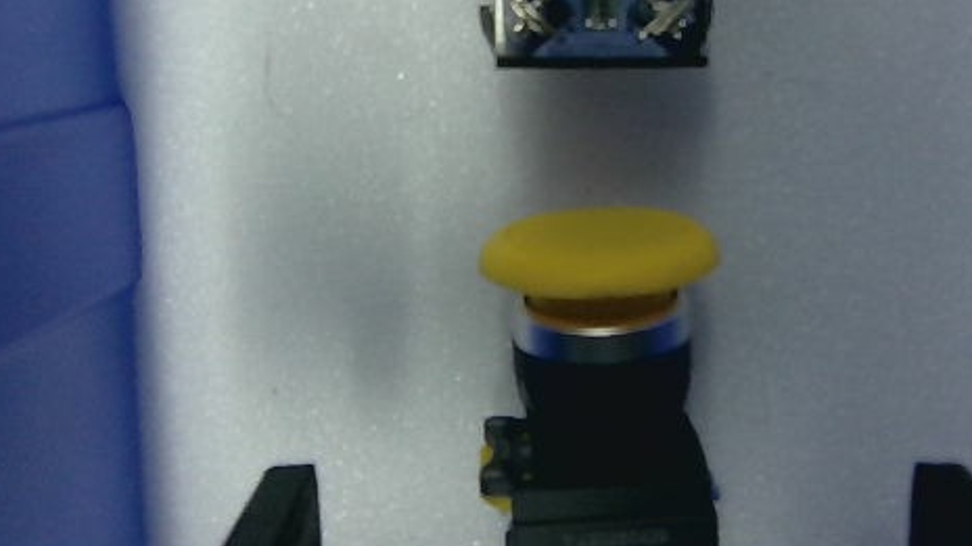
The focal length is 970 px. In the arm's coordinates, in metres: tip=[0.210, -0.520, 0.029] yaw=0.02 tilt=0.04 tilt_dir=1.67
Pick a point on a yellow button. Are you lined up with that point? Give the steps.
Yellow button: pixel (598, 258)
Where the gripper would land: (624, 483)
Error right in the picture: about -0.003 m
Error up in the picture: about 0.038 m
Picture right, in the arm's axes = (cos(yaw), sin(yaw)) = (cos(0.02), sin(0.02)) = (1.000, 0.020)
Picture up, in the arm's axes = (-sin(yaw), cos(yaw)) = (-0.020, 1.000)
Move = error right * picture right + error up * picture up = -0.003 * (1.000, 0.020) + 0.038 * (-0.020, 1.000) = (-0.004, 0.038) m
New position = tip + move = (0.210, -0.520) + (-0.004, 0.038) = (0.206, -0.482) m
Length of the move = sqrt((-0.004)^2 + 0.038^2) = 0.038 m
Lined up (within 0.02 m)? 0.038 >= 0.02, so no
